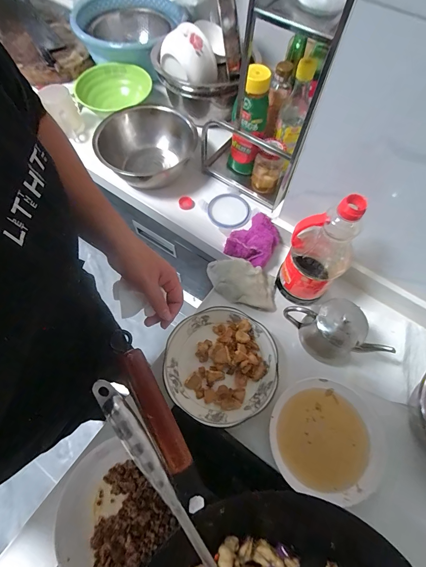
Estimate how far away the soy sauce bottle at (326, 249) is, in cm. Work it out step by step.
Opposite edges: (346, 195), (306, 305)
Physical span ≈ 20.1 cm
Span in pixels = √((346 - 306)² + (305 - 195)²) = 117 px
Focal length ≈ 290 px
Depth = focal length × physical span / span in pixels = 290 × 20.1 / 117 = 49.8 cm
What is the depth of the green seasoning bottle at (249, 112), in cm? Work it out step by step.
Opposite edges: (255, 63), (242, 175)
Physical span ≈ 25.1 cm
Span in pixels = √((255 - 242)² + (175 - 63)²) = 113 px
Depth = focal length × physical span / span in pixels = 290 × 25.1 / 113 = 64.4 cm
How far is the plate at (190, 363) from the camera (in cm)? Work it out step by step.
Opposite edges: (220, 306), (220, 427)
Physical span ≈ 21.7 cm
Span in pixels = 427 - 306 = 121 px
Depth = focal length × physical span / span in pixels = 290 × 21.7 / 121 = 52.0 cm
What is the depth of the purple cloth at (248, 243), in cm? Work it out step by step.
Opposite edges: (262, 213), (238, 258)
Physical span ≈ 11.1 cm
Span in pixels = √((262 - 238)² + (258 - 213)²) = 51 px
Depth = focal length × physical span / span in pixels = 290 × 11.1 / 51 = 63.1 cm
